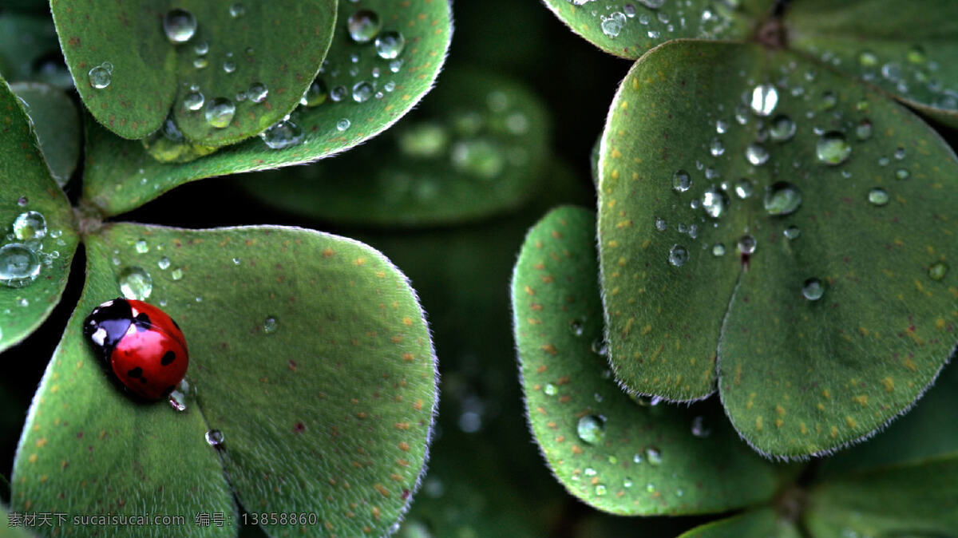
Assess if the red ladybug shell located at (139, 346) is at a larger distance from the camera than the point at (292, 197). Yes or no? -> No.
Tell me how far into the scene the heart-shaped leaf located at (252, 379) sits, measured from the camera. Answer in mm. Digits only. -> 57
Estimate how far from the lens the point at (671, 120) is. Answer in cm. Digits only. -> 5.8
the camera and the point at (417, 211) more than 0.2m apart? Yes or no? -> No.
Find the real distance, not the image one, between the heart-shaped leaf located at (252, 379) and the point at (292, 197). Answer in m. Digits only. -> 0.019
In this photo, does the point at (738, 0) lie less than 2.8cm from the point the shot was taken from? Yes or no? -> No.
